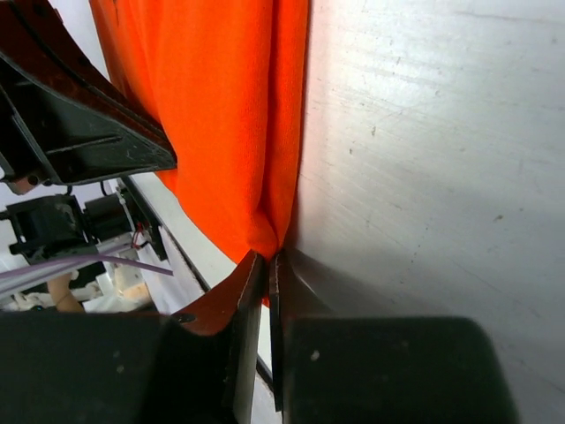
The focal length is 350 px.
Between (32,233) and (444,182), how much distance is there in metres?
0.47

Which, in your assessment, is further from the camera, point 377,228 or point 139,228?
point 139,228

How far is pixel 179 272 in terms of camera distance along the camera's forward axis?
40.3 centimetres

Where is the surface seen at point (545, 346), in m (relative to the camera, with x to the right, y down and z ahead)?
(0.052, 0.026, 0.068)

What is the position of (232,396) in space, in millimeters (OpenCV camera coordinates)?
(-9, 33, 63)

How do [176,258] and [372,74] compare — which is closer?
[372,74]

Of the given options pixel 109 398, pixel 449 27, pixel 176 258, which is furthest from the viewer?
pixel 176 258

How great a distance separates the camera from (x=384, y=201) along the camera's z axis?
0.09m

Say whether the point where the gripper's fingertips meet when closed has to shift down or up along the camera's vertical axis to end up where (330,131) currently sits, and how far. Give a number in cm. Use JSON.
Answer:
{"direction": "up", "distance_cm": 4.1}

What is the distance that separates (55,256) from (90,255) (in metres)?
0.04

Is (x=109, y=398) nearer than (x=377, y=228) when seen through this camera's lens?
Yes

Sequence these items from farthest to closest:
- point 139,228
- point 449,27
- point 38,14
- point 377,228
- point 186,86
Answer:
point 139,228, point 38,14, point 186,86, point 377,228, point 449,27

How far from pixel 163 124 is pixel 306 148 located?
9.5cm

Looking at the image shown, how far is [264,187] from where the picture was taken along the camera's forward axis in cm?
13.0

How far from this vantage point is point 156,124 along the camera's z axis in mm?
207

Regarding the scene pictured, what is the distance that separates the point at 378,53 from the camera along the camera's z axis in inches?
3.02

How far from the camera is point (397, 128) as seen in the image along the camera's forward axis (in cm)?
8.0

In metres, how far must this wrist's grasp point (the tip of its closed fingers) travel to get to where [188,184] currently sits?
0.06

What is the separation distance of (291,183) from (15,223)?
0.43m

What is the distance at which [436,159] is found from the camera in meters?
0.07

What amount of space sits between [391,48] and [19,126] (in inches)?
8.45

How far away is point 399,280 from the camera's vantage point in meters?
0.10

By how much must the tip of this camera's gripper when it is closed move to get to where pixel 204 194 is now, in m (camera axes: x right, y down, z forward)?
(-0.032, -0.027, 0.018)

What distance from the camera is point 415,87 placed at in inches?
2.85

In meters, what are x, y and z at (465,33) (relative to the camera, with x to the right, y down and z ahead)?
(0.032, -0.033, 0.060)

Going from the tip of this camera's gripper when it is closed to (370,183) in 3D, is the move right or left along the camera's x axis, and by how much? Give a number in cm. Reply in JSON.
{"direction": "right", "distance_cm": 3.0}
